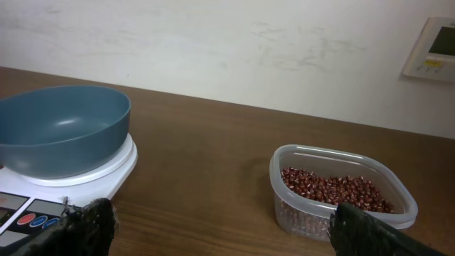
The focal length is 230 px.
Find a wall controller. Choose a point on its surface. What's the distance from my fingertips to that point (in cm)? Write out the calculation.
Where the fingertips would meet: at (225, 212), depth ≈ 9.5 cm
Wall controller: at (430, 64), depth ≈ 50.4 cm
Forward = object depth − fingertip depth = 50.4 − 9.5 = 40.9 cm
Right of the fingertips ≈ 45.2 cm
Down from the fingertips ≈ -17.4 cm
Distance = √(forward² + right² + down²) = √(40.9² + 45.2² + (-17.4)²) = 63.4 cm
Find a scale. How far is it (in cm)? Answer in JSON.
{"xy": [32, 195], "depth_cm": 26.9}
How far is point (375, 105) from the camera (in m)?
0.581
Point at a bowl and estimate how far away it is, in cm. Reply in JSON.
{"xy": [65, 121], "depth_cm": 35.8}
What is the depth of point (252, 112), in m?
0.596
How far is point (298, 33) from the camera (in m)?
0.528
